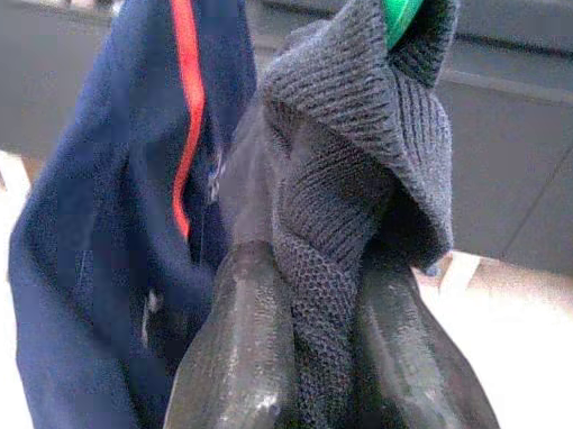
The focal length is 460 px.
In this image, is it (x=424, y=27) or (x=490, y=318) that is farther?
(x=490, y=318)

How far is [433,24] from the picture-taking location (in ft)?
0.222

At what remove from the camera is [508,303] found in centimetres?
108.2

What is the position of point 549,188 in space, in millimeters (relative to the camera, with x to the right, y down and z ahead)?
(422, -42, 731)

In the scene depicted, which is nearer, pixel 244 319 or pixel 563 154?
pixel 244 319

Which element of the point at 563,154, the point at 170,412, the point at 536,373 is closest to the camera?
the point at 170,412

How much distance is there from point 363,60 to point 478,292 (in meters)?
1.153

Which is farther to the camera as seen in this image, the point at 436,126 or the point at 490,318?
the point at 490,318

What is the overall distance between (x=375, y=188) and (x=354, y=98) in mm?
14

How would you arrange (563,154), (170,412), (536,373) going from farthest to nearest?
(536,373), (563,154), (170,412)

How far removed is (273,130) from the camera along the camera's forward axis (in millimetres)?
77

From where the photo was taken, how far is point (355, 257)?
2.76 inches

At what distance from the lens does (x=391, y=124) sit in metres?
0.061

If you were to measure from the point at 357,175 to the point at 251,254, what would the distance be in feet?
0.072

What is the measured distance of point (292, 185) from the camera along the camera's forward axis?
7.2 centimetres

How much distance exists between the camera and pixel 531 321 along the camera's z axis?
41.35 inches

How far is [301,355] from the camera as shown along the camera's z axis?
0.066 metres

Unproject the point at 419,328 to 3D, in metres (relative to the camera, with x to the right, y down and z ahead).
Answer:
(0.018, 0.016, 0.062)

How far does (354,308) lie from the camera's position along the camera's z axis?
2.70 inches

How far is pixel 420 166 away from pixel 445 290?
42.24 inches

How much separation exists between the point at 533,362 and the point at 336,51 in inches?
43.18

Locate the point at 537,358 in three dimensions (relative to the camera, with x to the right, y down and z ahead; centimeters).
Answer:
(54.4, 31.3, 97.4)
